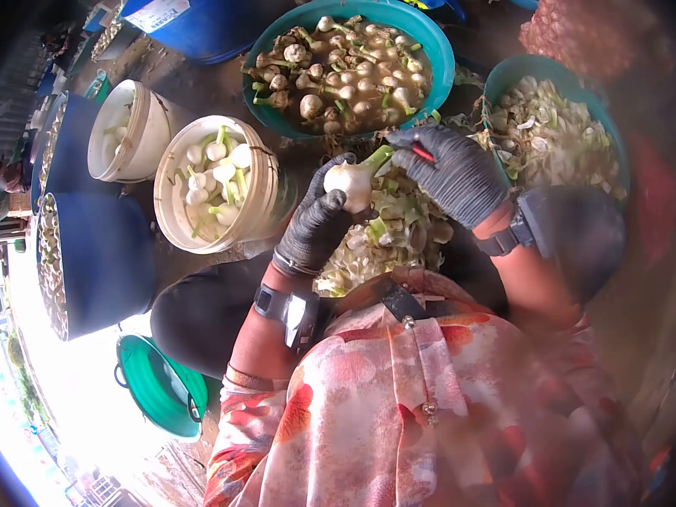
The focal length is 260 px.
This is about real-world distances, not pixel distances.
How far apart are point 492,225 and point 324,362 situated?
0.213 m

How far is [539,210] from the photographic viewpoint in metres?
0.190

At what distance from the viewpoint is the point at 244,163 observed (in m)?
0.525

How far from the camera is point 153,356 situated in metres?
0.970

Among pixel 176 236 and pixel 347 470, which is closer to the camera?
pixel 347 470

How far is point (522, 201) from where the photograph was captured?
197 mm

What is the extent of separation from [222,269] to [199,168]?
0.293 metres

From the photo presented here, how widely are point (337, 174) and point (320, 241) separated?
81 millimetres

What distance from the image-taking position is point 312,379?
0.210 m

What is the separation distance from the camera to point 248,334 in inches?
12.18

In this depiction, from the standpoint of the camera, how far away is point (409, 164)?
0.258 m

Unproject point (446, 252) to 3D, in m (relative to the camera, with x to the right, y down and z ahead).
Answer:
(0.267, -0.004, 0.604)

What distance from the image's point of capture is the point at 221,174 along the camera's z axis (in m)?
0.510

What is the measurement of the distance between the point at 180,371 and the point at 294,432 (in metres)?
0.850

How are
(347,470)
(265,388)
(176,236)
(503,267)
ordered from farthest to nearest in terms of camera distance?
(176,236), (265,388), (503,267), (347,470)

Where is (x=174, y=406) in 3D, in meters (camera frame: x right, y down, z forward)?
(-0.823, 0.749, 0.930)

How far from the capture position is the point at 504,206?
0.750 ft

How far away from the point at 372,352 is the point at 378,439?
3.16 inches

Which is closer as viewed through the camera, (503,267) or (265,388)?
(503,267)

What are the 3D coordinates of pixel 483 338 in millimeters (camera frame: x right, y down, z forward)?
(130, 76, 198)

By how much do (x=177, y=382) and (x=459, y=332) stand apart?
4.091 feet

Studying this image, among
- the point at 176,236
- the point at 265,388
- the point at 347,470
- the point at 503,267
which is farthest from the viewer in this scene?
the point at 176,236

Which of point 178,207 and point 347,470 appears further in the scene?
point 178,207
